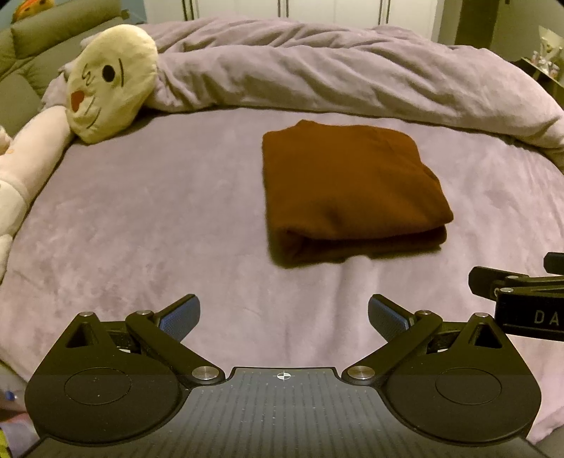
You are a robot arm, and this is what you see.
How far back from the lens is the point at <284, 100>? (in centimetres) Round it. Don't use digits. Answer: fifty-one centimetres
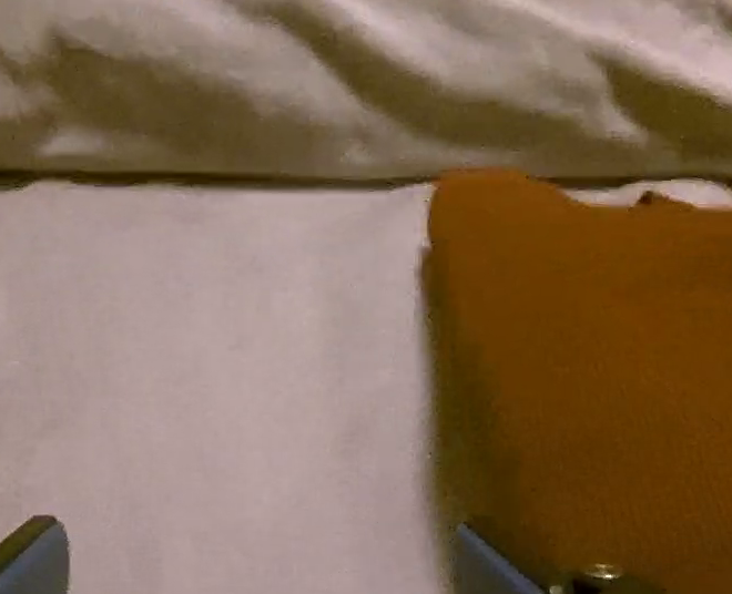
How far back from the lens is the point at <131, 120>? (in centimetres) Round it. Don't use digits. Answer: thirty-nine centimetres
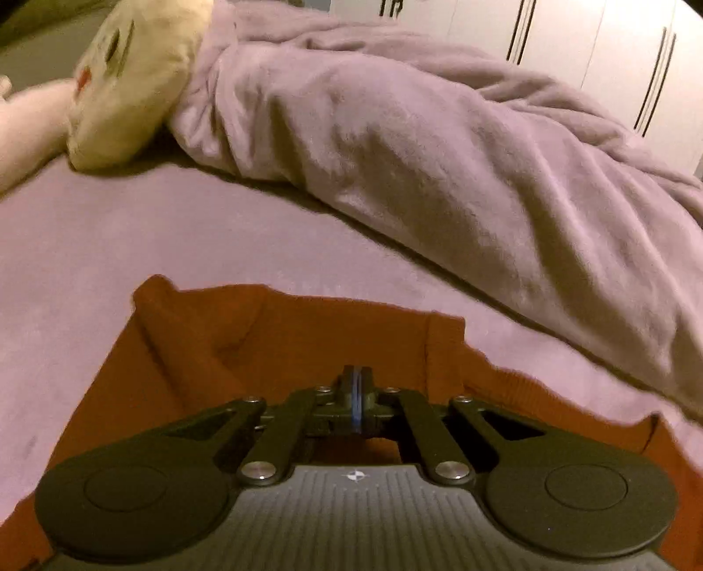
How far back from the lens is the point at <476, 313>? (in centimetres) Round it. Don't use digits. Answer: twenty-one centimetres
